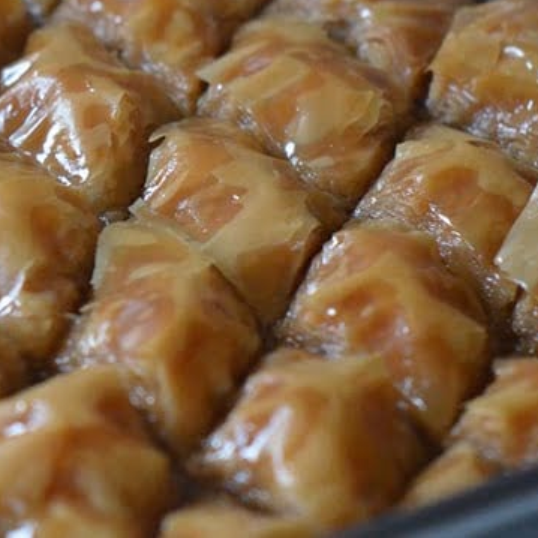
Operator: Estimate the baklava piece @ (164, 330)'s real width, not how big it looks in the image.
Robot: 3.9 centimeters
Operator: Say the depth of the baklava piece @ (164, 330).
Robot: 39.3 centimeters
